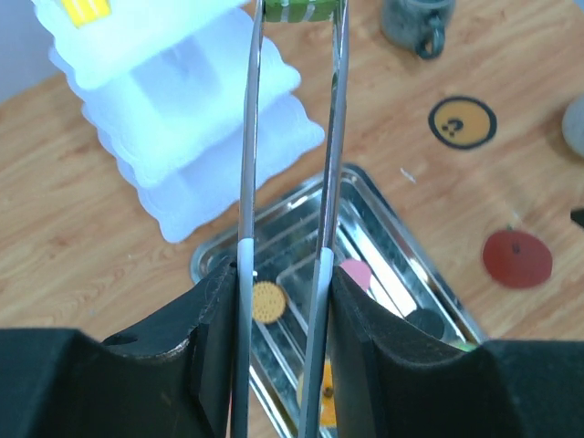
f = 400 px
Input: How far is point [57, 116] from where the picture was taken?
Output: 0.56 m.
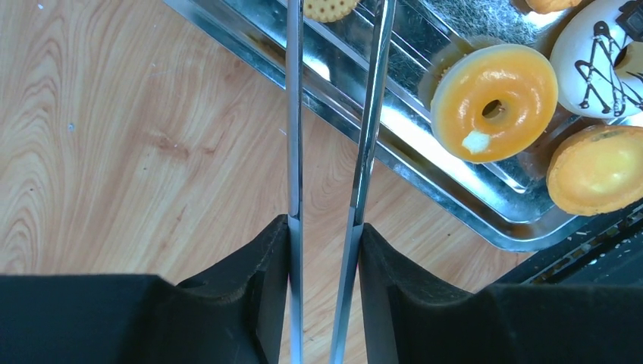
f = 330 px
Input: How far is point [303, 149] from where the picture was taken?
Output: 0.24 m.
